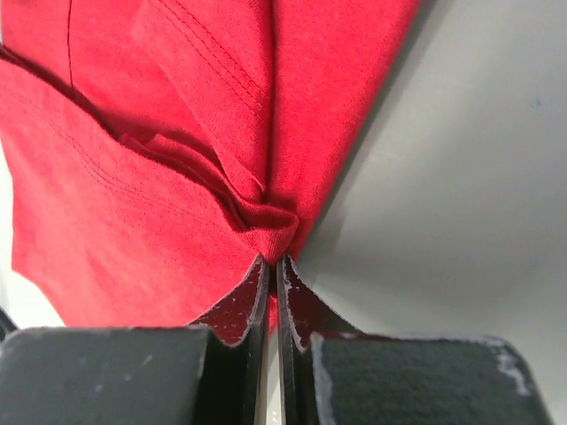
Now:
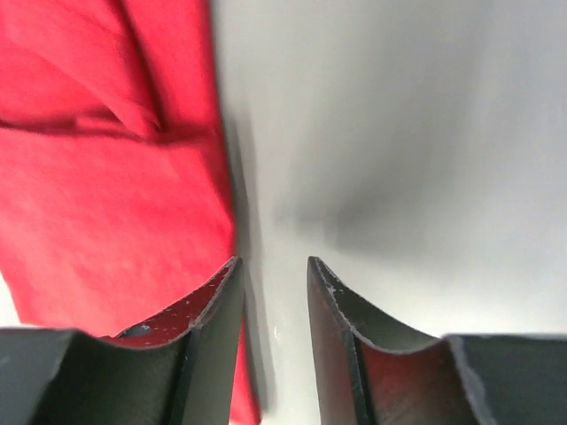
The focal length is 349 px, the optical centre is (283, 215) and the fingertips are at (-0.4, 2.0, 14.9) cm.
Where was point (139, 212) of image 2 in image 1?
[184, 251]
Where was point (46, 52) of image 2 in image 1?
[167, 68]
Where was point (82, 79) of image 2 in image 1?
[199, 114]
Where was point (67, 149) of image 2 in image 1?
[134, 165]
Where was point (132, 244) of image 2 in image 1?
[161, 274]
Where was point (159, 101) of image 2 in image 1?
[270, 169]
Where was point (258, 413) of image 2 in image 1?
out of view
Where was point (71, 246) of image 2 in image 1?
[96, 244]
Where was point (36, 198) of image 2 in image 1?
[80, 188]
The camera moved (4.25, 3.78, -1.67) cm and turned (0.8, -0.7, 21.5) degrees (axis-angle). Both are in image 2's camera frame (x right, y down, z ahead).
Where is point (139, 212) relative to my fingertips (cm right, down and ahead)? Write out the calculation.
In image 1: (184, 251)
Lens distortion: small
Without the rotation = (184, 251) rotated by (-0.8, 0.7, -21.5) degrees = (209, 289)
Disparity in y = 289 - 212 = 77 px
Pixels from centre = 289 - 215 = 74 px
Depth = (focal length · move down - pixels from centre · move ahead) / disparity = (349 · 3.78 - 74 · (-1.67)) / 77 = (1319.22 - (-123.58)) / 77 = 1442.8 / 77 = 18.7 cm
Right of the camera = (x - centre x) · depth / focal length = (139 - 283) · 18.7 / 349 = -7.7 cm
Down from the camera = (y - centre y) · depth / focal length = (212 - 215) · 18.7 / 349 = -0.2 cm
Offset = (right, down, depth) - fingertips = (-7.7, -0.2, 18.7) - (-0.4, 2.0, 14.9) = (-7.3, -2.2, 3.8) cm
If I closed now, would that point be between the fingertips? no
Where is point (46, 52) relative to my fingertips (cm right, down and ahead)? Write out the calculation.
In image 1: (167, 68)
Lens distortion: small
Without the rotation = (167, 68) rotated by (-0.8, 0.7, -21.5) degrees = (128, 126)
Disparity in x = 128 - 46 = 82 px
Pixels from centre = 128 - 283 = -155 px
Depth = (focal length · move right - pixels from centre · move ahead) / disparity = (349 · 4.25 - (-155) · (-1.67)) / 82 = (1483.25 - 258.85) / 82 = 1224.4 / 82 = 14.9 cm
Right of the camera ≈ -10.3 cm
Down from the camera ≈ -7.1 cm
Offset = (right, down, depth) - fingertips = (-10.3, -7.1, 14.9) - (-0.4, 2.0, 14.9) = (-9.9, -9.1, 0.0) cm
If I closed now, would that point be between the fingertips? no
